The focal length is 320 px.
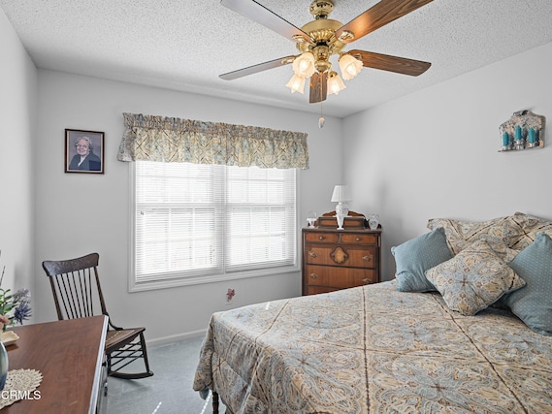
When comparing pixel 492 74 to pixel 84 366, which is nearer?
pixel 84 366

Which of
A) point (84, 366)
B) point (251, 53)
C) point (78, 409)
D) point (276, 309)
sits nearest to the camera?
point (78, 409)

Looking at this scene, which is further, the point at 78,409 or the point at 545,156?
the point at 545,156

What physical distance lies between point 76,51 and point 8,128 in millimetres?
860

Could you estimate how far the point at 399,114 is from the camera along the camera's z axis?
3748 millimetres

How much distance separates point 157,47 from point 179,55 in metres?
0.20

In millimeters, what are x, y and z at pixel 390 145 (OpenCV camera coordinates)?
(1364, -731, 3867)

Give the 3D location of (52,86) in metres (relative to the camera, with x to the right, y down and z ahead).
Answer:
(-1.98, -1.06, 2.74)

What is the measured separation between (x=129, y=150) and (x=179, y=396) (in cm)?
220

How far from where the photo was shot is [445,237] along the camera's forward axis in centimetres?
285

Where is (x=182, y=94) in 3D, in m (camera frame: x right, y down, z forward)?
(-0.99, -1.20, 3.35)

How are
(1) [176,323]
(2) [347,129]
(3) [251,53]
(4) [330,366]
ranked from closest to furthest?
(4) [330,366], (3) [251,53], (1) [176,323], (2) [347,129]

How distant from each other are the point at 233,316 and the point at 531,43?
301 centimetres

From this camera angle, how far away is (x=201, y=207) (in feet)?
11.5

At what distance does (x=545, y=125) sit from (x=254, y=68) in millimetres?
2342

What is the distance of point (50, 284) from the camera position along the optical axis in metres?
2.49

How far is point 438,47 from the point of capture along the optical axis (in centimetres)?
252

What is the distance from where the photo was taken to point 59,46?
7.64 feet

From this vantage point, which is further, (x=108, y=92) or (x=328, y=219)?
(x=328, y=219)

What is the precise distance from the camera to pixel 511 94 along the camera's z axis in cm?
277

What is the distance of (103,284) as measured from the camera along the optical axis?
9.73 ft

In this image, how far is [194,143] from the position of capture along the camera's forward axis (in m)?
3.37

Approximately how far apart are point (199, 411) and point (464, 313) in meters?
1.88
